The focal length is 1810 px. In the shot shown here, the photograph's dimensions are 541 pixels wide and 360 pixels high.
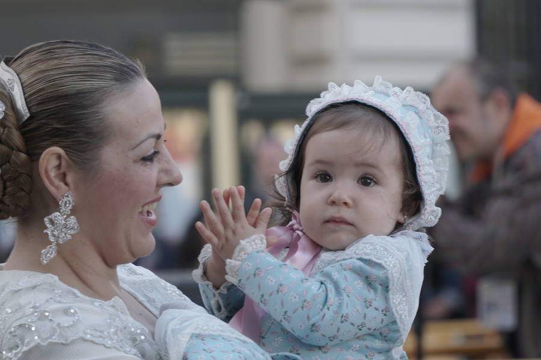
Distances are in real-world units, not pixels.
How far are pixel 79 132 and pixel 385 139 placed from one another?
0.94m

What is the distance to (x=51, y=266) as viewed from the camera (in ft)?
13.7

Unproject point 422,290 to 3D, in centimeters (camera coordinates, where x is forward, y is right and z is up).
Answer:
(1087, 91, -66)

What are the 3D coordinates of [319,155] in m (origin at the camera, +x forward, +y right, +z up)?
(4.70, 0.13, 0.06)

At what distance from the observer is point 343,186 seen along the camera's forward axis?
15.0 ft

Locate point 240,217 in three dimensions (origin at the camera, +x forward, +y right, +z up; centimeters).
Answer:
(446, -7, -9)

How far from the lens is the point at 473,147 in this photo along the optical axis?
948 centimetres

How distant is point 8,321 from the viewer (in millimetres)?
3850

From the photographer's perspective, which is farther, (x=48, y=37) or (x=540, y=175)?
(x=48, y=37)

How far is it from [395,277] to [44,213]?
866 mm

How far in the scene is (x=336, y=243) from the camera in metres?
4.60

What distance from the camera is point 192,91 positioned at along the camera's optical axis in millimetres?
15187

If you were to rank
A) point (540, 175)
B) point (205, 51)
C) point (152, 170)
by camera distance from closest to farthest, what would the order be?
point (152, 170), point (540, 175), point (205, 51)

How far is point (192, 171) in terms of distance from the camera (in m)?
15.2

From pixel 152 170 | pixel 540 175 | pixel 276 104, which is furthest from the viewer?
pixel 276 104

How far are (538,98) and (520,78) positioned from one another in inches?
10.0

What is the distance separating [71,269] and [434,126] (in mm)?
1257

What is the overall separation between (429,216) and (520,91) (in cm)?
1185

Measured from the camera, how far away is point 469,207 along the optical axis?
969cm

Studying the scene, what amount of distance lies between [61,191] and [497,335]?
5878 mm

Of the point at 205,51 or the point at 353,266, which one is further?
the point at 205,51

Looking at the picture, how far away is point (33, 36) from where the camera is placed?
1761cm

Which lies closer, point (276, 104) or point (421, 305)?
point (421, 305)
